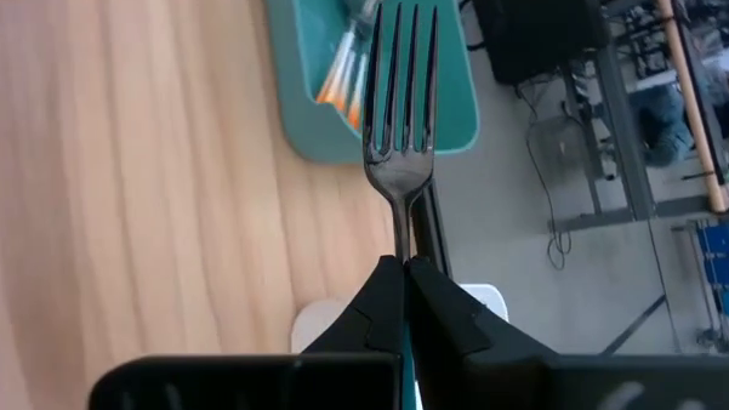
Seen from the camera, which is farther off, the spot at pixel x=542, y=290 or the dark-tined fork seen at x=399, y=170? Answer in a sentence.
Answer:
Of the two, the spot at pixel x=542, y=290 and the dark-tined fork seen at x=399, y=170, the farther is the spot at pixel x=542, y=290.
Please tell me the depth of the spot at pixel x=540, y=262 as seen from the camera. Answer in a sentence.
Answer:
The distance between the camera and the spot at pixel x=540, y=262 comes out to 221.7 cm.
distance from the spot at pixel x=142, y=300 to the dark-tined fork seen at x=399, y=170? Answer in a sentence.
Answer:
The Euclidean distance from the spot at pixel x=142, y=300 to the dark-tined fork seen at x=399, y=170 measures 16.8 cm.
Work out how far the spot at pixel x=142, y=300 is from the camera's viewpoint. Answer in a sentence.
Answer:
From where the picture was taken, the spot at pixel x=142, y=300 is about 20.6 cm away.
which one is more distant the spot at pixel x=420, y=269 or the spot at pixel x=294, y=46
Answer in a sentence.
Answer:
Seen from the camera, of the spot at pixel x=420, y=269 and the spot at pixel x=294, y=46 the further one is the spot at pixel x=294, y=46.
Need the closer of the spot at pixel x=195, y=153 and the spot at pixel x=687, y=89 to the camera. Answer in a sentence.
Answer:
Of the spot at pixel x=195, y=153 and the spot at pixel x=687, y=89, the one in front from the camera's view is the spot at pixel x=195, y=153.
Checking: how far is the spot at pixel x=294, y=46 from the spot at pixel x=542, y=290? Answer in a sentence.
Answer:
Measured point to point, the spot at pixel x=294, y=46 and the spot at pixel x=542, y=290 are 227.5 cm apart.
